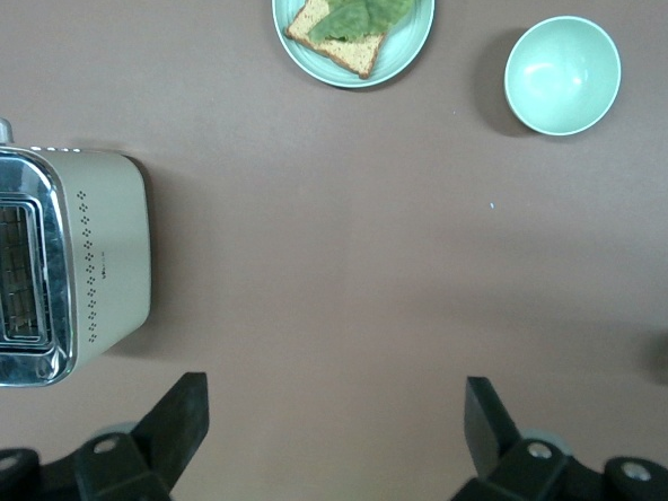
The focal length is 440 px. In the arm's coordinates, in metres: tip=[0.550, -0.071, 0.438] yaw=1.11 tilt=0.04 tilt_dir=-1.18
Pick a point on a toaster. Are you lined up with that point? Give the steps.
Toaster: at (73, 208)
Where the gripper would land: (366, 242)
Gap right in the picture ≈ -0.298 m
Gap up in the picture ≈ 0.060 m
Picture right, in the arm's axes = (cos(yaw), sin(yaw)) = (cos(1.11), sin(1.11)) = (0.445, 0.896)
Picture up, in the arm's axes = (-sin(yaw), cos(yaw)) = (-0.896, 0.445)
Move = gap right × picture right + gap up × picture up = -0.298 × (0.445, 0.896) + 0.060 × (-0.896, 0.445) = (-0.186, -0.240) m
Goal = tip + move = (0.550, -0.071) + (-0.186, -0.240) = (0.364, -0.311) m
Distance to move = √((-0.186)² + (-0.240)²) = 0.304 m
Lined up (within 0.02 m)? 0.304 ≥ 0.02, so no
